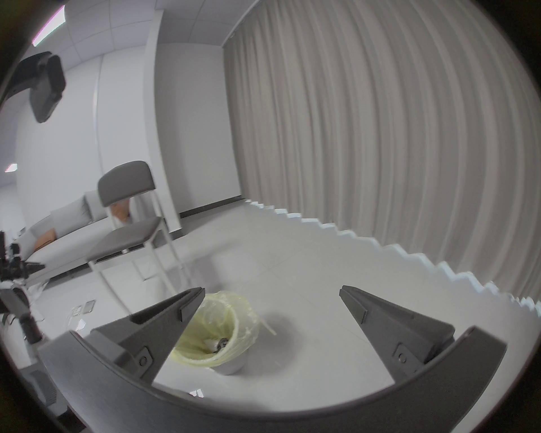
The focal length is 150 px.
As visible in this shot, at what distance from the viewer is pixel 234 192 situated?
2485 millimetres

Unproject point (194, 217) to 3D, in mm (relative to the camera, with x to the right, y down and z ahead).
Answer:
(-1123, 8, 2039)

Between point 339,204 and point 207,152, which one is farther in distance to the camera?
point 207,152

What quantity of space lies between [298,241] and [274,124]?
49.77 inches

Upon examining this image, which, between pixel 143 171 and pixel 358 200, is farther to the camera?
pixel 358 200

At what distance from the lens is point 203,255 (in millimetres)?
1112

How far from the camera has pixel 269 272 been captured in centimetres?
86.5

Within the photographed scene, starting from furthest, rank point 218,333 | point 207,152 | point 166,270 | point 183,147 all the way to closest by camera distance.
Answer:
point 207,152 > point 183,147 > point 166,270 > point 218,333

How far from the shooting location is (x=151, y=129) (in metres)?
1.035

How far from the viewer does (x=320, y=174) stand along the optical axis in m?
1.161

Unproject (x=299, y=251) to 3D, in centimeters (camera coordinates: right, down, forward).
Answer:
(21.5, 24.4, 103.2)

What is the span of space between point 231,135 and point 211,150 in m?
0.426

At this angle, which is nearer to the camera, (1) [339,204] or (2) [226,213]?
(1) [339,204]

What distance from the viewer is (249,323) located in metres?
0.368

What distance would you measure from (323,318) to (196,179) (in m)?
2.297

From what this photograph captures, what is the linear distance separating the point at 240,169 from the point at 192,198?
2.929ft

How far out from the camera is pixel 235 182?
8.057 ft

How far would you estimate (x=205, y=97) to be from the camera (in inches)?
70.18

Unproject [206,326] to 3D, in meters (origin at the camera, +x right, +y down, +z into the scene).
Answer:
(-0.221, 0.379, 0.412)

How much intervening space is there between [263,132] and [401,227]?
5.446 feet

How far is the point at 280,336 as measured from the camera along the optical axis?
49.5cm

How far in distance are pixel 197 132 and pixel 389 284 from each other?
8.915 feet

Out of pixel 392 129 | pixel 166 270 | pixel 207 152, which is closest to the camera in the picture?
pixel 392 129
